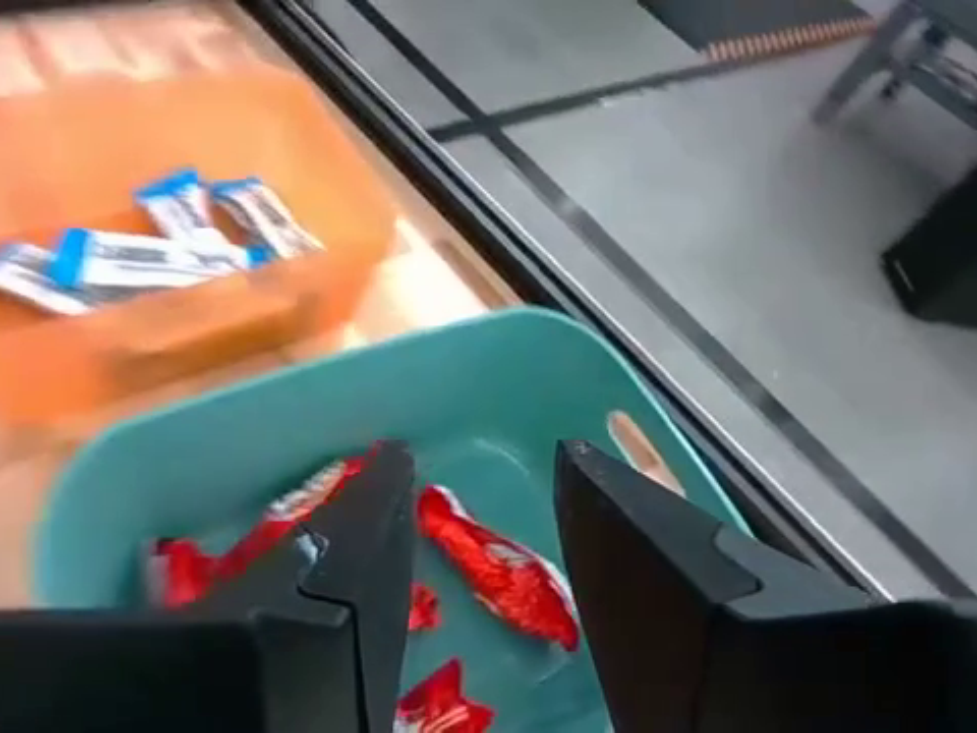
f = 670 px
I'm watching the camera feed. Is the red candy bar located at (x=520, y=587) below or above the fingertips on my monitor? Below
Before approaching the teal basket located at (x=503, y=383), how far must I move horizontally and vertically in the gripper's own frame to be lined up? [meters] Right by 0.017 m and down by 0.052 m
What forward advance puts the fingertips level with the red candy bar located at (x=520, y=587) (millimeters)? 113 mm
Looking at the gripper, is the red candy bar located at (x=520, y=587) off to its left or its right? Right
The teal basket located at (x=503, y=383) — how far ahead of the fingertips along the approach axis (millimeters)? 168 mm
